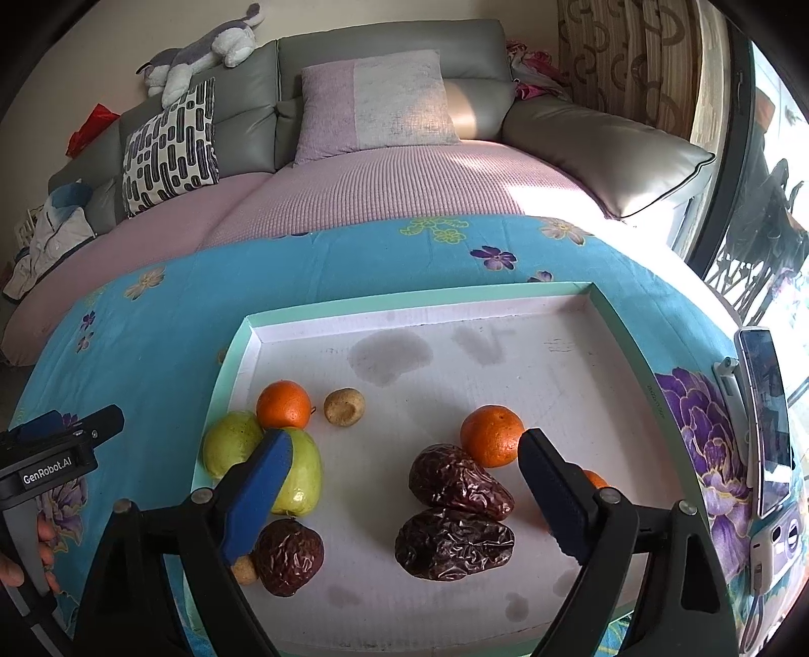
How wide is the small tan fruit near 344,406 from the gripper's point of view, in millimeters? Around 25 millimeters, I'd say.
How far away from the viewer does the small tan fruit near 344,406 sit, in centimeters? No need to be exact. 18 centimeters or so.
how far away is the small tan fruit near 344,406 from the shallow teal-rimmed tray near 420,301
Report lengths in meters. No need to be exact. About 0.10 meters.
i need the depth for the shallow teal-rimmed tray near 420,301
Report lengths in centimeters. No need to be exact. 23 centimeters or so.
